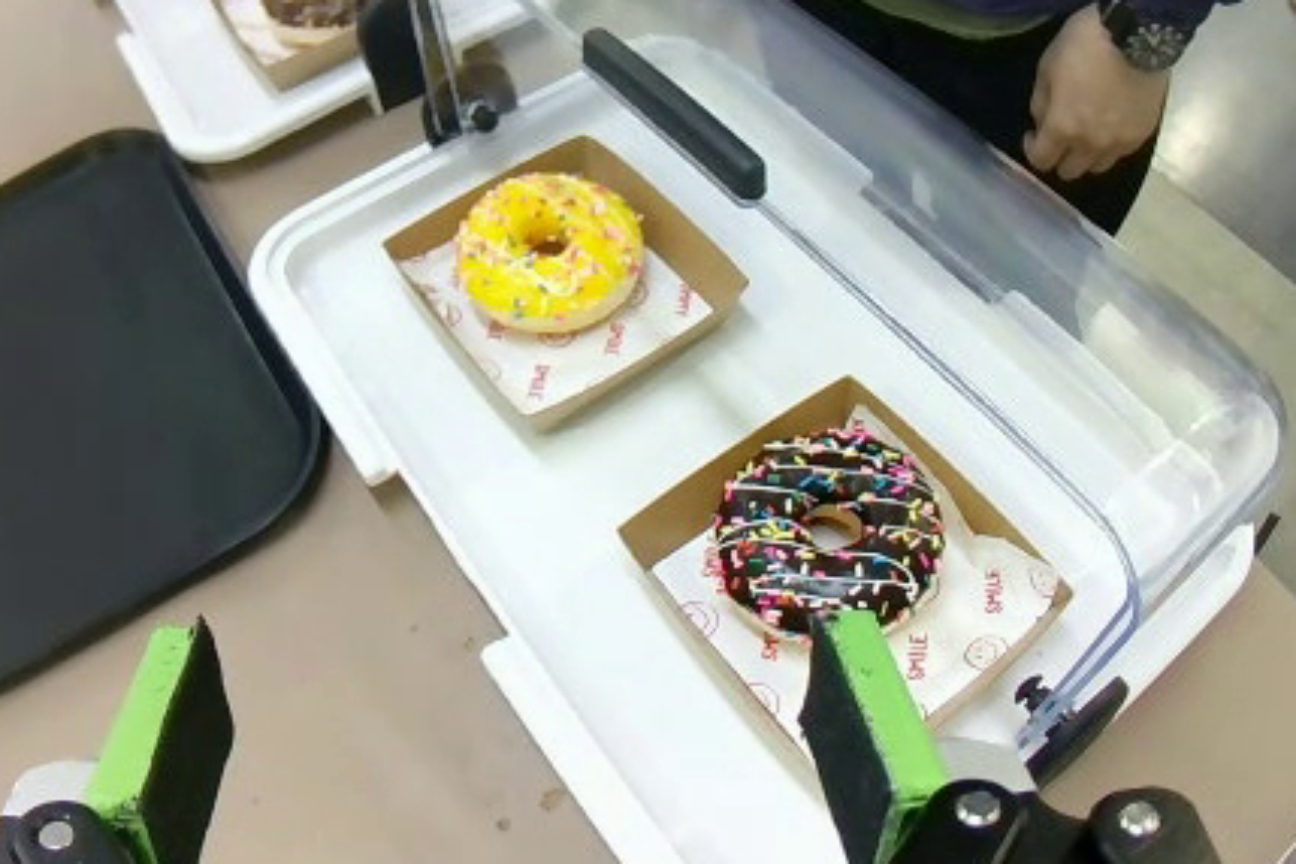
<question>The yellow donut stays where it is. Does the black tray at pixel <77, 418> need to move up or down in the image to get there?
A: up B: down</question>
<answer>A: up</answer>
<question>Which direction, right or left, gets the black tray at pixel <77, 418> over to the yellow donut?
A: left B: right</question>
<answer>B: right</answer>
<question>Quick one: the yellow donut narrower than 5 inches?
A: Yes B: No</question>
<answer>A: Yes</answer>
